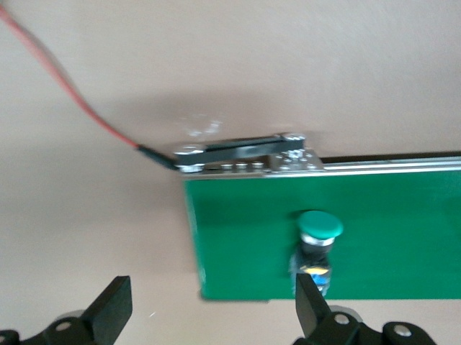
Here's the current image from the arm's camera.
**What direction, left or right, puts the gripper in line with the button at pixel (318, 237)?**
Right, that's it.

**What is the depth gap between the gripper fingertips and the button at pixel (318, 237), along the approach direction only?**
Estimated 0.090 m.

